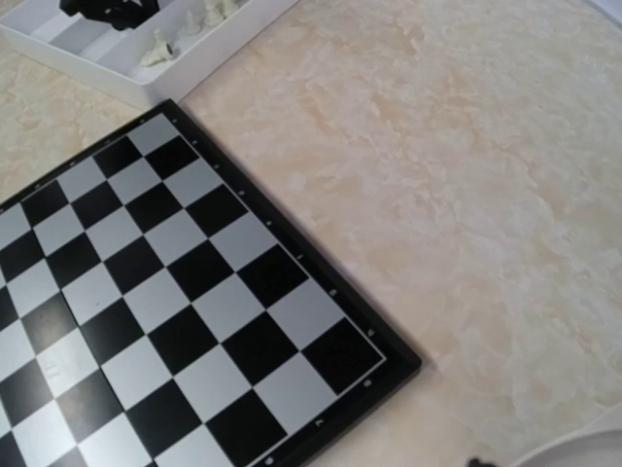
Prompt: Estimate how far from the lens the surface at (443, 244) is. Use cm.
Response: about 30.9 cm

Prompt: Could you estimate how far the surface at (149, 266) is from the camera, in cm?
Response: about 29.8 cm

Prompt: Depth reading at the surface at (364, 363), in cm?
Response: about 25.5 cm

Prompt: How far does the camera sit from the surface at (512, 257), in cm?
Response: about 29.9 cm

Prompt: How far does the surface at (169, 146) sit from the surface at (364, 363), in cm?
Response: about 21.1 cm

